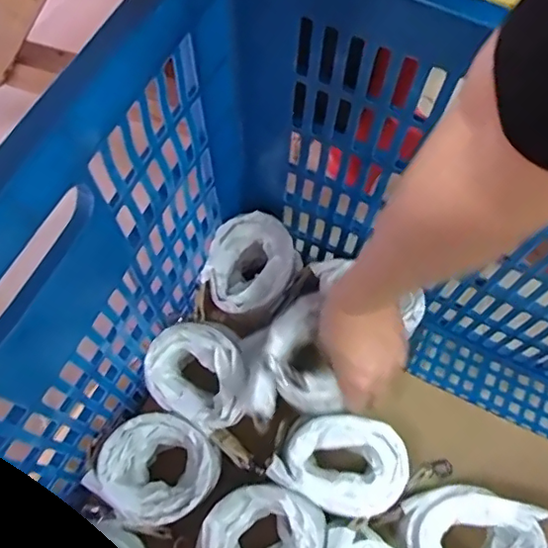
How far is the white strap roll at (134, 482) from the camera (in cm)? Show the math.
Edge pixels: (94, 470), (221, 470)
Real size ≈ 11.2 cm
Size in pixels = 221 - 94 = 127 px
Focal length ≈ 560 px
Distance from the camera = focal length * real size / size in pixels = 560 * 11.2 / 127 = 49.4 cm
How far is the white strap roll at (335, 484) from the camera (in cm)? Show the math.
Edge pixels: (265, 472), (409, 471)
Real size ≈ 13.2 cm
Size in pixels = sqrt((409 - 265)^2 + (472 - 471)^2) = 144 px
Distance from the camera = focal length * real size / size in pixels = 560 * 13.2 / 144 = 51.3 cm
